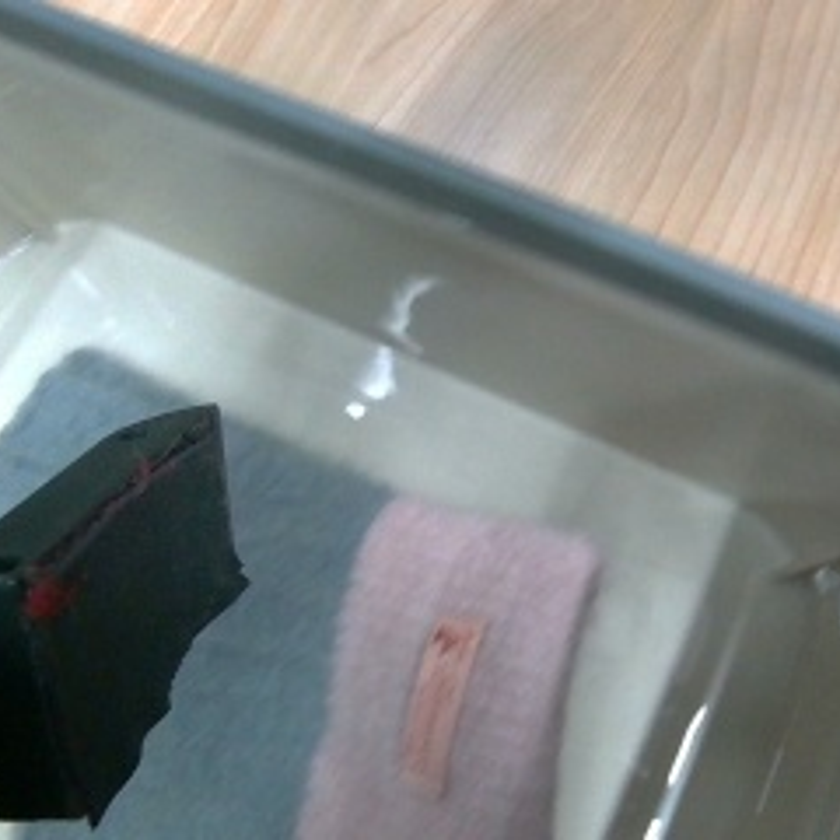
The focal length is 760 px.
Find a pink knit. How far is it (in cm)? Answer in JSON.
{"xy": [460, 568], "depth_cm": 15.2}
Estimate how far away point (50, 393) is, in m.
0.187
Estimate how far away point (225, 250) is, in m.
0.202
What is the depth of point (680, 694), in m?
0.183
